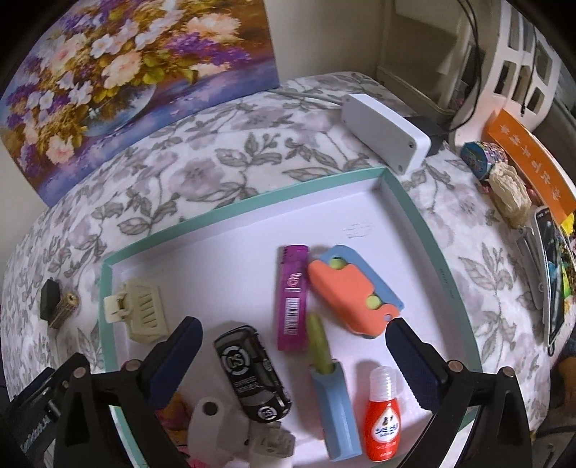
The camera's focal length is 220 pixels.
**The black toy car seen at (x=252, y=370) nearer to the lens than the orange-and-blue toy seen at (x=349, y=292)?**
Yes

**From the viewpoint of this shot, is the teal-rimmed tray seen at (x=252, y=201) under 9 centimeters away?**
No

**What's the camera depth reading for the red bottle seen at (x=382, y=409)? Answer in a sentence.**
Along the camera's viewing axis, the red bottle seen at (x=382, y=409) is 10.8 centimeters out.

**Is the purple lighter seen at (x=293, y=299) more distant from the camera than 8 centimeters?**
Yes

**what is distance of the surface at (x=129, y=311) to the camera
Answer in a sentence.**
The surface at (x=129, y=311) sits 12.2 centimeters from the camera.

